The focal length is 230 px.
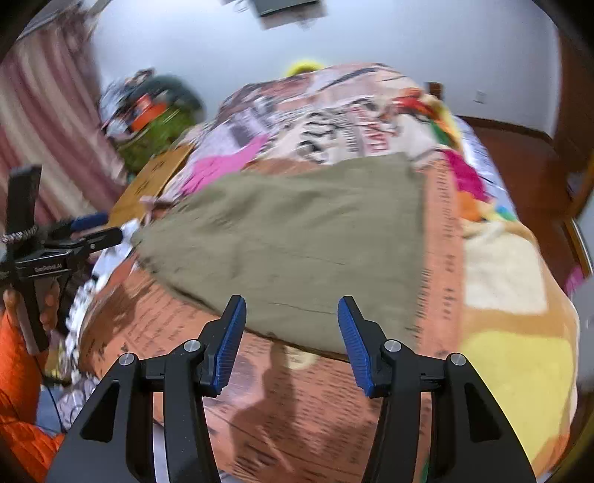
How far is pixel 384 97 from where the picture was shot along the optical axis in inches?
18.02

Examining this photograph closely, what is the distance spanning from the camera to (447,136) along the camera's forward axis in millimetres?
351

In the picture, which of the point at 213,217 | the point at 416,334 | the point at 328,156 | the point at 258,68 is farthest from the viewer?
the point at 258,68

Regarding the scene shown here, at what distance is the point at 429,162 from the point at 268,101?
603 millimetres

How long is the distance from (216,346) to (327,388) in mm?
97

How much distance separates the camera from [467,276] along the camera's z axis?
0.193 m

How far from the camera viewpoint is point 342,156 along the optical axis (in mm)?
384

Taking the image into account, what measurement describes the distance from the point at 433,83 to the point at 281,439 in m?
1.121

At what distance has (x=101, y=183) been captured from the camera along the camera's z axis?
4.237 ft

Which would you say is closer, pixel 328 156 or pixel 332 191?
pixel 332 191

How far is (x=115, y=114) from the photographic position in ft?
4.247

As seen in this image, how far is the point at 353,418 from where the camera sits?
0.119 m

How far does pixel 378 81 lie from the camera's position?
0.484 metres

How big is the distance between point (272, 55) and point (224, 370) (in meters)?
1.699

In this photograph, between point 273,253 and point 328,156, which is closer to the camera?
point 273,253

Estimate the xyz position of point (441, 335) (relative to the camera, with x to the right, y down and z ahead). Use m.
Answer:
(0.141, 0.083, 0.168)

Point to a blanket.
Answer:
[501, 334]

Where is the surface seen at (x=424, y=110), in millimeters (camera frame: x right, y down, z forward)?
(296, -300, 378)
